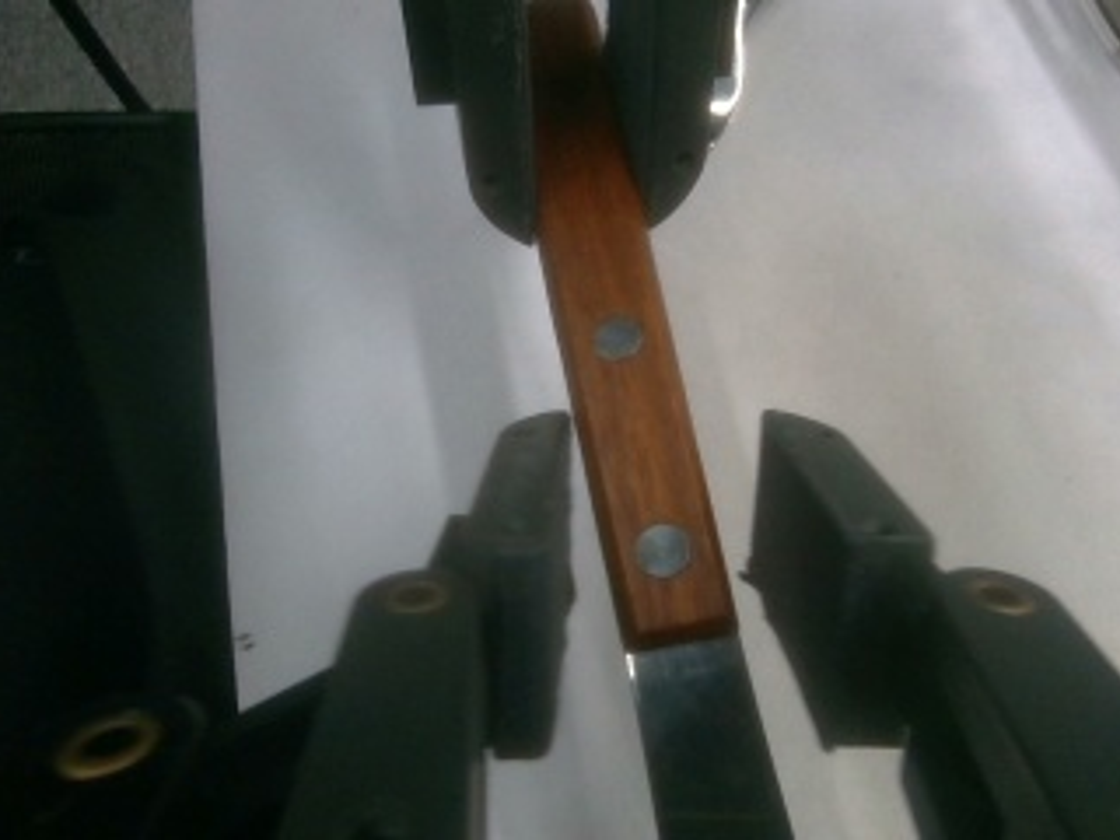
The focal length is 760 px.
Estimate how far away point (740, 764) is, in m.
0.065
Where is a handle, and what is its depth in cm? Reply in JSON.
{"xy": [645, 481], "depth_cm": 8.8}
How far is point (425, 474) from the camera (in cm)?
13.9
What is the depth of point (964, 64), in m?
0.199
